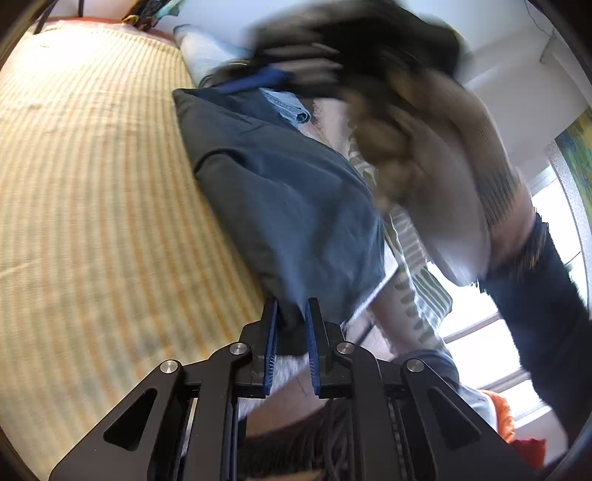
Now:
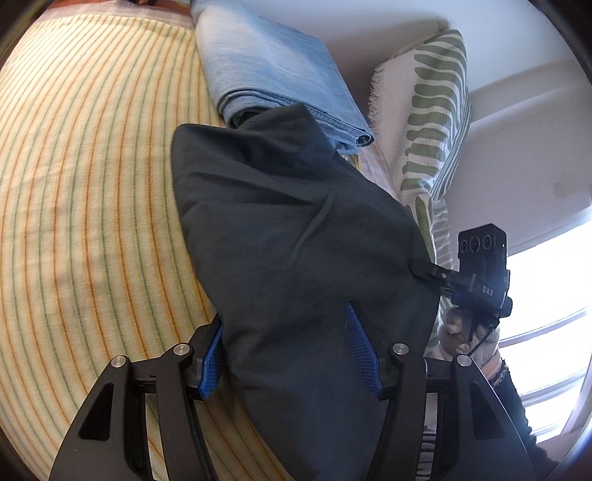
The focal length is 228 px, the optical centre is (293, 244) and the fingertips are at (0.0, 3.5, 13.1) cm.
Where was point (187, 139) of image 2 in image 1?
[183, 93]
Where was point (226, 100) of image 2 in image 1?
[205, 80]
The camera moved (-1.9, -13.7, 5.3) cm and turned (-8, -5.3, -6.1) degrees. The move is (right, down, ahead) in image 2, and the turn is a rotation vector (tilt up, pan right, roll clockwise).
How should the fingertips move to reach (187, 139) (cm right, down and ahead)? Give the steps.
Match in image 1: (183, 93)
Lens distortion: too large to triangulate
Estimated depth: about 11.3 cm
Right of the camera: about -6.2 cm
Down from the camera: about -6.2 cm
From the fingertips = (right, down, depth) - fingertips = (-6.2, -6.2, 11.3) - (0.0, 3.5, 13.1) = (-6.2, -9.7, -1.8) cm
Would closing now pinch that exact spot? no
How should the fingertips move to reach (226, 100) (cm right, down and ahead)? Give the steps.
Match in image 1: (205, 80)
Lens distortion: too large to triangulate
Estimated depth: about 13.8 cm
Right of the camera: about -4.9 cm
Down from the camera: about -10.6 cm
From the fingertips = (right, down, depth) - fingertips = (-4.9, -10.6, 13.8) - (0.0, 3.5, 13.1) = (-4.9, -14.1, 0.7) cm
Would closing now pinch that exact spot? no
